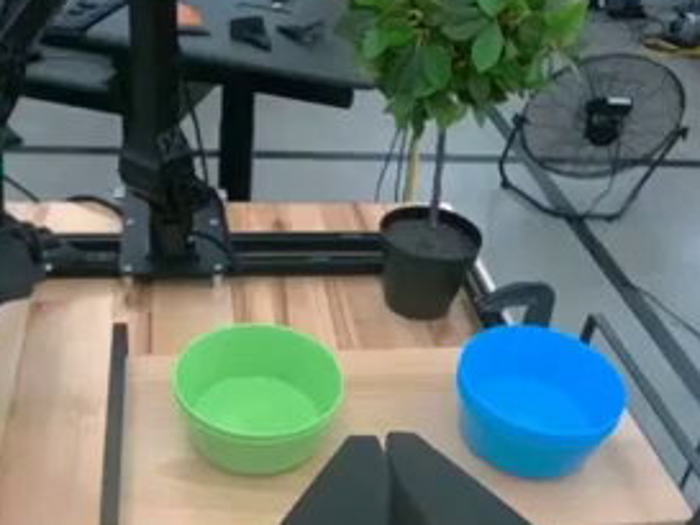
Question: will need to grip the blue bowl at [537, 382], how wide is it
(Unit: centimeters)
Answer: I'd put it at 11.4 cm.

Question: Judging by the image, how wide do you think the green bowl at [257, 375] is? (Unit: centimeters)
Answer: 11.4 cm, roughly.

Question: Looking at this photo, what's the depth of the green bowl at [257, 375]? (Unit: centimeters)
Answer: Somewhere near 63.2 cm.

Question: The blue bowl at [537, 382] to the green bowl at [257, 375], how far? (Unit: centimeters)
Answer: That's roughly 21.2 cm.

